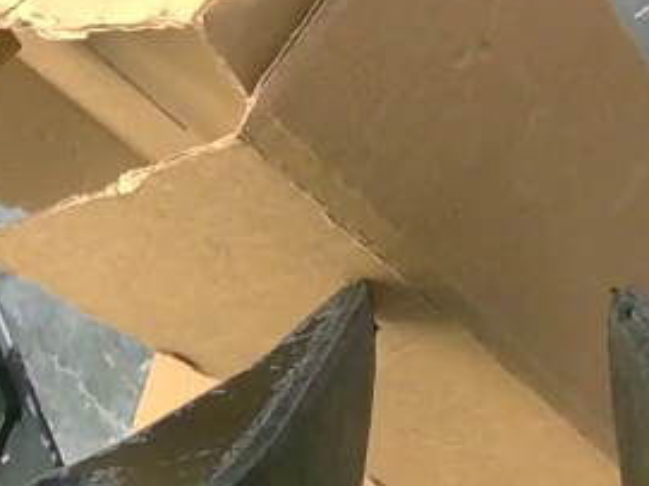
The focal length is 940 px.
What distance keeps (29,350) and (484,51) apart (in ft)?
1.68

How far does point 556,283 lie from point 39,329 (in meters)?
0.49

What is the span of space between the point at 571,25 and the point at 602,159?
0.03 metres

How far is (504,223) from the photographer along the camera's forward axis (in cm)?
15.4

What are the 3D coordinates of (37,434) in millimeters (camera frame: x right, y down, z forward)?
(-158, 107, 568)

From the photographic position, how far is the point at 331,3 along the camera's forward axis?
0.425 ft

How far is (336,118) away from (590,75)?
0.06 meters

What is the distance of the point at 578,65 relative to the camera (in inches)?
6.46

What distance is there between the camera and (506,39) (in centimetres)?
15.1

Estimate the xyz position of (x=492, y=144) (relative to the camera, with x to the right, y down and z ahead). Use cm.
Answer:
(2.8, -1.6, 15.1)

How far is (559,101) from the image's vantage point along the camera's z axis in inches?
6.35

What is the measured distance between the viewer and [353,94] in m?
0.13

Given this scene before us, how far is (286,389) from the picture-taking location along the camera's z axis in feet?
0.34

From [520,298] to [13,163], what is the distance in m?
0.20

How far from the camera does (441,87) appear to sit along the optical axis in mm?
143

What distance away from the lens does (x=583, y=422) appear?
0.567ft

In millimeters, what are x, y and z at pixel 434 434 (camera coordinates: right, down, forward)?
(24, 42, 204)

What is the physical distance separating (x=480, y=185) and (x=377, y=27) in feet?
0.10
